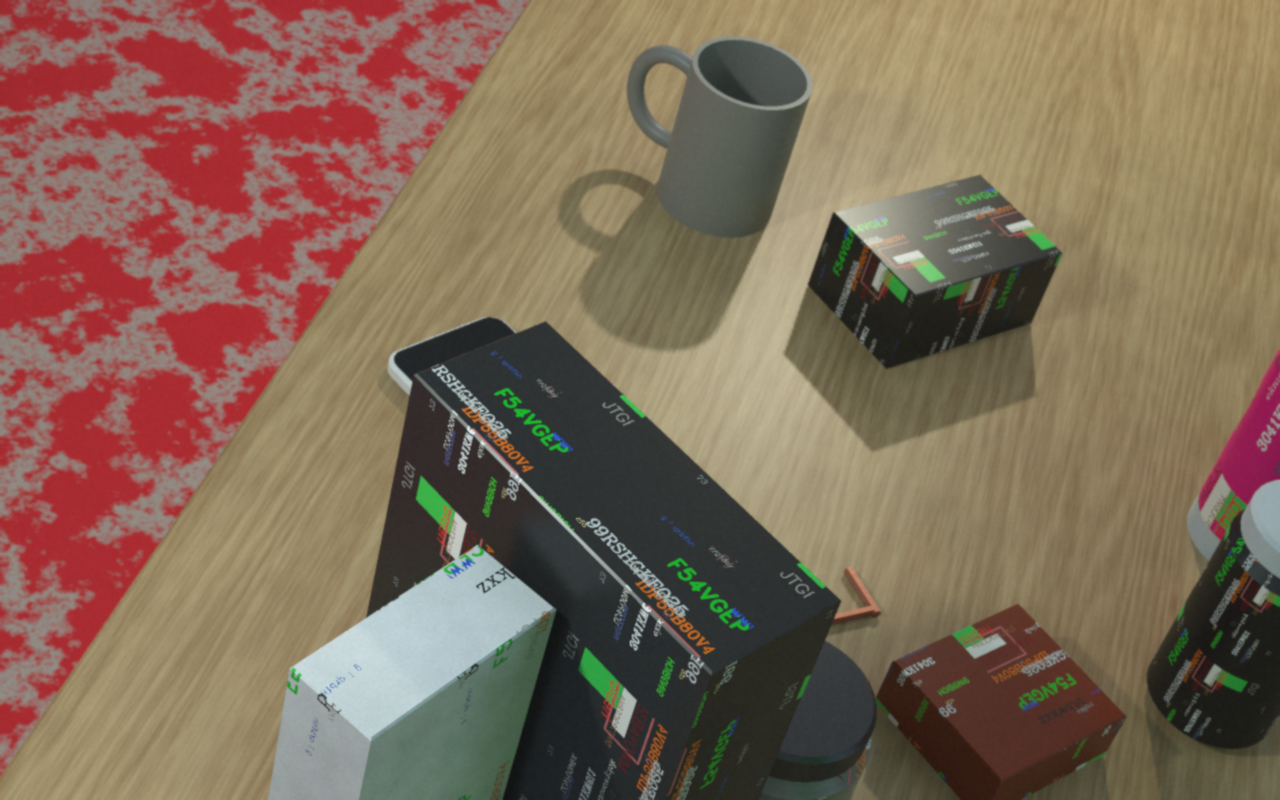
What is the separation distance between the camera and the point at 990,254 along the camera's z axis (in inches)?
44.54

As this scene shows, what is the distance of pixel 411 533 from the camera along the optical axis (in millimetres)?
784

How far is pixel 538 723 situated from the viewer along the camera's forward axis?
2.503 ft

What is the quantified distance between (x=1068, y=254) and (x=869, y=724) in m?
0.509

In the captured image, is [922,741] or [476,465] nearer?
[476,465]

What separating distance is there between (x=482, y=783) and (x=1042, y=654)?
11.99 inches

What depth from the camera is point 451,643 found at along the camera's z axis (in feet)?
2.296

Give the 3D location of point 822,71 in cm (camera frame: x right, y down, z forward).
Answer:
(11.3, -20.3, 132.4)

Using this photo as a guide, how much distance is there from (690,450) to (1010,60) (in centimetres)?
46.5

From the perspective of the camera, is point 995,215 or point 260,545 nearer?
point 260,545

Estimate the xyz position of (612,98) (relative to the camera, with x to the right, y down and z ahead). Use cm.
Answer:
(-1.6, -17.6, 125.4)

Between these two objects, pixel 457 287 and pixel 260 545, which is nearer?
pixel 260 545

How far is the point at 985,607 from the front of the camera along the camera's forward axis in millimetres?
1013

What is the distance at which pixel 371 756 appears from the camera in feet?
2.207

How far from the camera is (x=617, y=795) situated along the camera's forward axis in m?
0.740

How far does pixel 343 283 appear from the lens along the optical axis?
3.554 ft

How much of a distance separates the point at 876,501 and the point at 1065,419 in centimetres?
13.9

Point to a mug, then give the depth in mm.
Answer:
(723, 133), 1135 mm
